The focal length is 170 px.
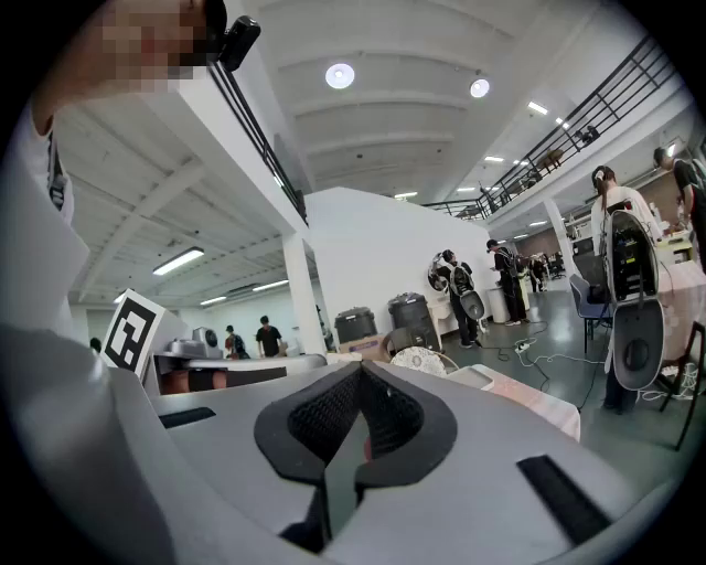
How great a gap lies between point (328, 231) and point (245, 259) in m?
1.660

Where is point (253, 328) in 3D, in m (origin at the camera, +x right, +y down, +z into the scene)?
(-3.482, 1.580, 4.926)

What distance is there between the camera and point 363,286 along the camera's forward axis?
292.9 cm

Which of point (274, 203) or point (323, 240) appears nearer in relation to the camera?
point (274, 203)

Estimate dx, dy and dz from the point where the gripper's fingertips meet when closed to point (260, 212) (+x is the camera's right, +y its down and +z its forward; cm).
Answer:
(-98.5, -75.7, 139.6)

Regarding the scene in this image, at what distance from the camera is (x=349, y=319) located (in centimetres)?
217.8

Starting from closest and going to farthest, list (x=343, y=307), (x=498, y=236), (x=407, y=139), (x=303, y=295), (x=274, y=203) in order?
(x=274, y=203) → (x=303, y=295) → (x=343, y=307) → (x=407, y=139) → (x=498, y=236)

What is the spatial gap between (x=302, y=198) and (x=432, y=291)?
3.253m

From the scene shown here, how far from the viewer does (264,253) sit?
2.615 meters

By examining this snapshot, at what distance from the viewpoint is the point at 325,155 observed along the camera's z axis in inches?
168.29

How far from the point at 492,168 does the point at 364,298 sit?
7.720 metres

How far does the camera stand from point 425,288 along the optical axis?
2979mm

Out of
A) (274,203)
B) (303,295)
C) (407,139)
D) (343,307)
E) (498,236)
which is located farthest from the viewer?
(498,236)

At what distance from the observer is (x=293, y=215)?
2198mm

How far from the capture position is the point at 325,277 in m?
2.949

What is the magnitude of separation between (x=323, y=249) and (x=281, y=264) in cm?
166.0

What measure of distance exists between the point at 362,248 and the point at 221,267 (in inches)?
113.63

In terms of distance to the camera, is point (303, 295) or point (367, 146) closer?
point (303, 295)

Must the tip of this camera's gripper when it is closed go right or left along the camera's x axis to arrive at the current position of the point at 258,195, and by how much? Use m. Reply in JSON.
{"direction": "left", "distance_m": 0.882}

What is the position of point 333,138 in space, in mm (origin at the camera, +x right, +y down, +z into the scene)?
(-662, -3943, 3765)

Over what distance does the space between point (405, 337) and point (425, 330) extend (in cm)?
35.8

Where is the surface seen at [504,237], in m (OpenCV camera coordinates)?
(5.790, -1.702, 5.207)

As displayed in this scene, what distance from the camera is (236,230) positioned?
2.004 metres

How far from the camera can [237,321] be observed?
192.64 inches

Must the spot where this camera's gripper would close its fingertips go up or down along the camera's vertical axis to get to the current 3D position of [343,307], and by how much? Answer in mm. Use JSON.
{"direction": "down", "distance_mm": 407}

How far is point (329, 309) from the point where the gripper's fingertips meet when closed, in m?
2.844

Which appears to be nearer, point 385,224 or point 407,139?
point 385,224
